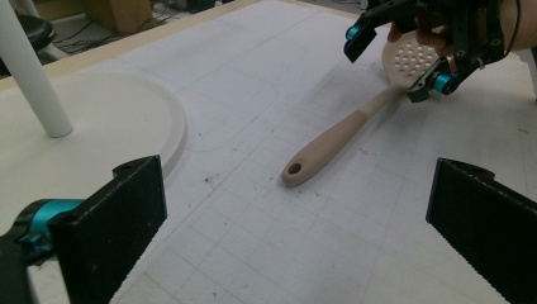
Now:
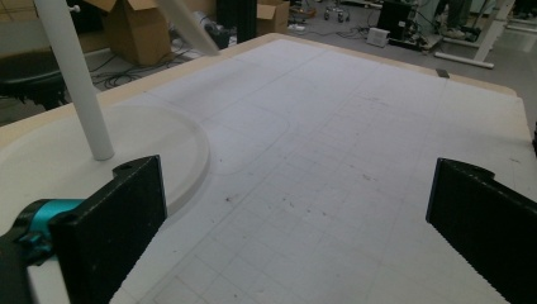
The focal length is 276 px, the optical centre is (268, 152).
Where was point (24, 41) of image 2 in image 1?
out of view
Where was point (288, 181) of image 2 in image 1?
[276, 158]
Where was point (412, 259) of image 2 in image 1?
[415, 243]
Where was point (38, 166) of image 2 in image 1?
out of view
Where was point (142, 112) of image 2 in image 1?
[108, 80]
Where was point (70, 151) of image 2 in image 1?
[19, 127]
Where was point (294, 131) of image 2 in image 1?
[283, 100]
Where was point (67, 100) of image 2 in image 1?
hidden
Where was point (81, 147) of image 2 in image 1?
[33, 122]
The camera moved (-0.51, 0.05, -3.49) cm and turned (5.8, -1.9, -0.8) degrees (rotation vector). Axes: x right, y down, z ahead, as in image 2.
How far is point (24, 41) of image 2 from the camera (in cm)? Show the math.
In image 1: out of view, so can't triangulate
Estimated depth ~ 131.3 cm
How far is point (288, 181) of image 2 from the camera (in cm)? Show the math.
In image 1: (276, 158)
Lens distortion: small
With the camera's turn undone = (276, 158) rotated by (-5.8, 1.9, 0.8) degrees = (285, 186)
Shift in y = 186 - 181 = 5 px, too small to triangulate
Estimated depth ~ 28.1 cm
